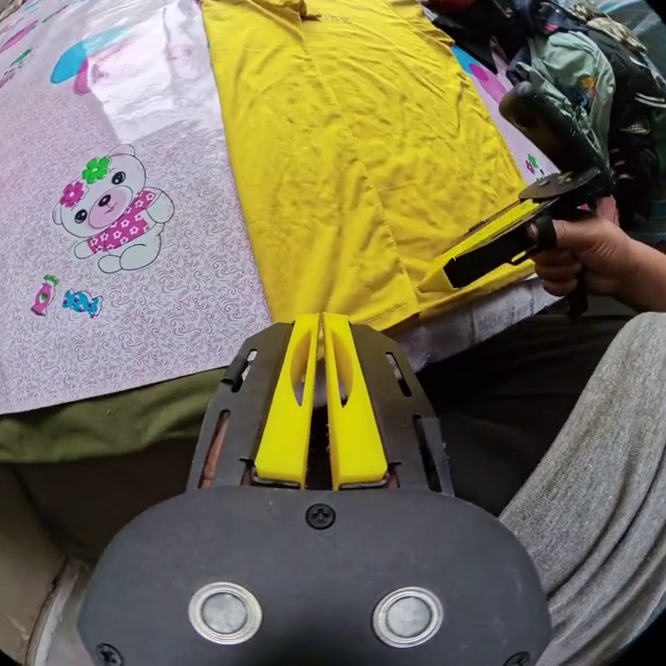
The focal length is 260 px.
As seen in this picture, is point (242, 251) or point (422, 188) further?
point (422, 188)

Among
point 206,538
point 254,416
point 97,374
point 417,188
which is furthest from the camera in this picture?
point 417,188

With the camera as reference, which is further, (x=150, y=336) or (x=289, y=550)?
(x=150, y=336)

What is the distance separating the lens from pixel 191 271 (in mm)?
182

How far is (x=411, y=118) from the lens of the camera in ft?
0.767

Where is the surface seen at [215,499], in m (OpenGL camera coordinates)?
(-0.026, -0.039, -0.049)

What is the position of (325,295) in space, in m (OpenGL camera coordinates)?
(-0.006, 0.030, -0.206)

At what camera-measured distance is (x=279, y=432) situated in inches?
2.81

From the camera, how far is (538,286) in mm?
316

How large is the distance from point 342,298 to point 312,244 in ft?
0.167

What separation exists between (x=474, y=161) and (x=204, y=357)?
1.266 feet

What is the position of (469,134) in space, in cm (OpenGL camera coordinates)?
(19.7, 27.2, -26.6)

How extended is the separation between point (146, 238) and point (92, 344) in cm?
10.0

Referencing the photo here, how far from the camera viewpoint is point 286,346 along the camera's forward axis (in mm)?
101

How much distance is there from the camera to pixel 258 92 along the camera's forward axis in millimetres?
181

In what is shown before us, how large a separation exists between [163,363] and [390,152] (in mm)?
293

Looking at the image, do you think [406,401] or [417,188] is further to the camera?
[417,188]

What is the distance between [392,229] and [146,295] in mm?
221

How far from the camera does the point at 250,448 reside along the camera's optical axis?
0.066m

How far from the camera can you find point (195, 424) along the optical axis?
19.1 centimetres

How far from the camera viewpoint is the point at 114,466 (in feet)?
0.547

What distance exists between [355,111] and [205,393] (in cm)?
31.3

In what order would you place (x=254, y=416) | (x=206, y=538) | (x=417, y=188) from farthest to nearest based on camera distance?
(x=417, y=188) > (x=254, y=416) > (x=206, y=538)
